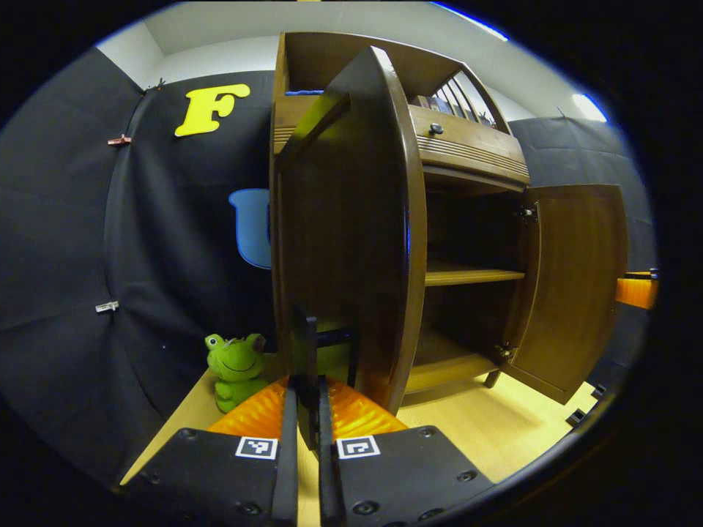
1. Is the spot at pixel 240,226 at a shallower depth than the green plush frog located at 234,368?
No.
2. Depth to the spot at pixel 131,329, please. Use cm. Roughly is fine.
Around 56 cm.
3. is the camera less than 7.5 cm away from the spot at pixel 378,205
No.
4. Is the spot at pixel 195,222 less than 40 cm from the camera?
No.
